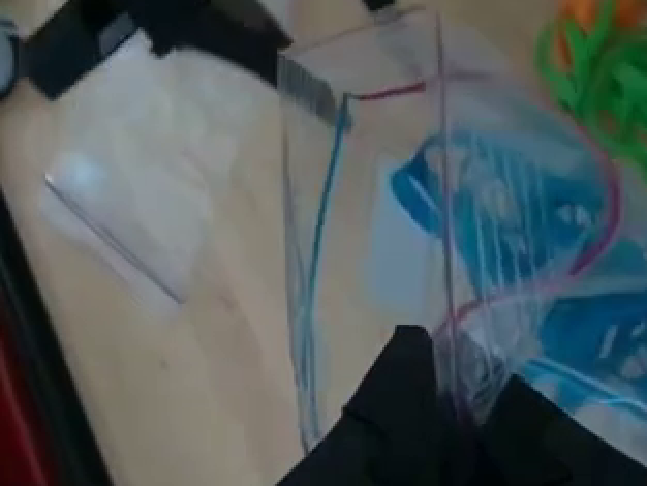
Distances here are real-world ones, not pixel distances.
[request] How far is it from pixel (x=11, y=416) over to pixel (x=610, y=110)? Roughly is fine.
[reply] Around 133cm
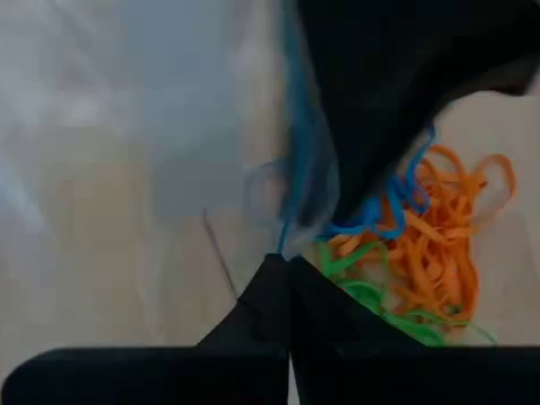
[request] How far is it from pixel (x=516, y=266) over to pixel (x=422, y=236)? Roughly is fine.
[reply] Around 9cm
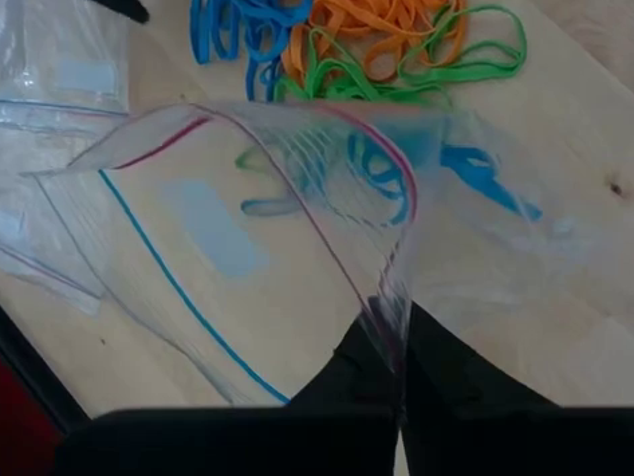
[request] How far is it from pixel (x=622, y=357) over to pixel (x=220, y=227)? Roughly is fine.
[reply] Around 28cm
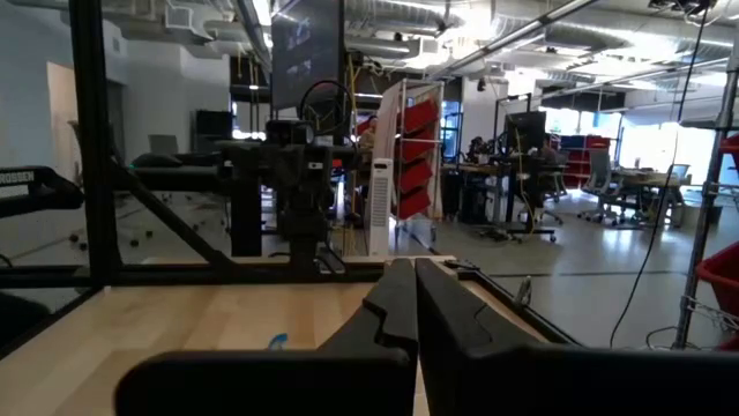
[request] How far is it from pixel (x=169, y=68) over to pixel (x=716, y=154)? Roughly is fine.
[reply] Around 589cm
